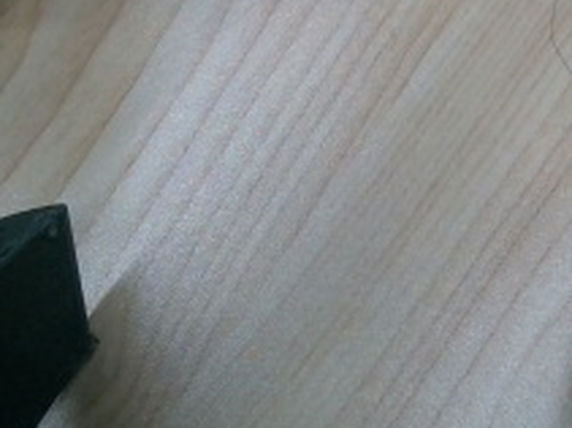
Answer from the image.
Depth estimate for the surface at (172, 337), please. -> It's 3.7 inches away.
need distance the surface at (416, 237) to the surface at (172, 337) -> ~1.7 inches
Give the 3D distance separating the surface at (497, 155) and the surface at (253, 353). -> 2.2 inches
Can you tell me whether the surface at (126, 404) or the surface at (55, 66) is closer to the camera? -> The surface at (126, 404) is closest.
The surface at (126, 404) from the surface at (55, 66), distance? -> My estimate is 2.6 inches.
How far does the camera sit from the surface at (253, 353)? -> About 3.6 inches.
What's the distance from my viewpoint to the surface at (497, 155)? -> 4.1 inches.
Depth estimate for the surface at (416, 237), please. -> Looks like 3.9 inches.
